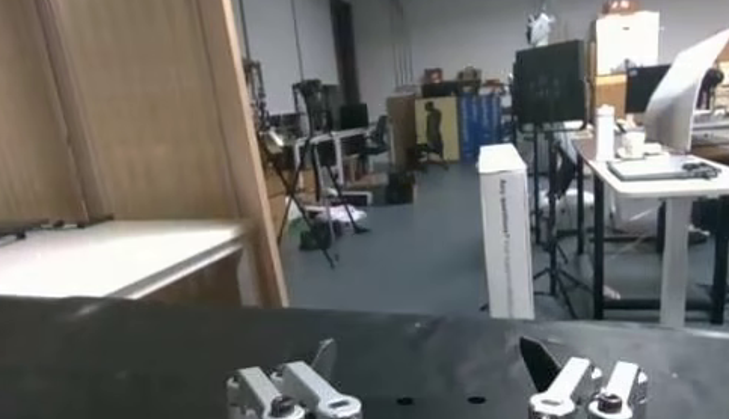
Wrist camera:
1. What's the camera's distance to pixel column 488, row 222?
Approximately 122.2 cm.
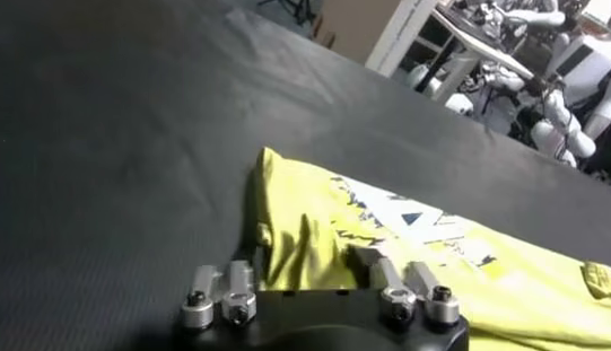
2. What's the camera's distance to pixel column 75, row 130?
Approximately 21.6 cm.
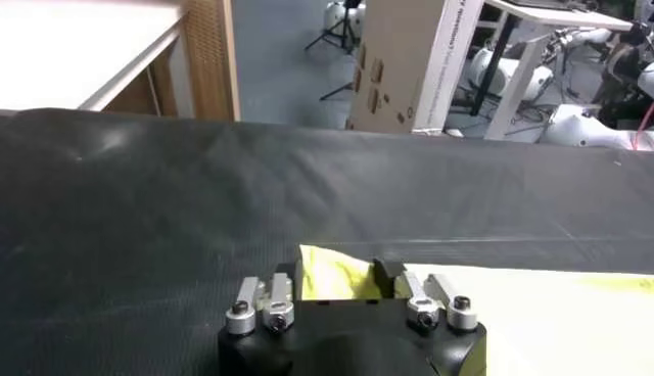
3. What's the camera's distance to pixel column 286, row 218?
Approximately 26.3 cm.
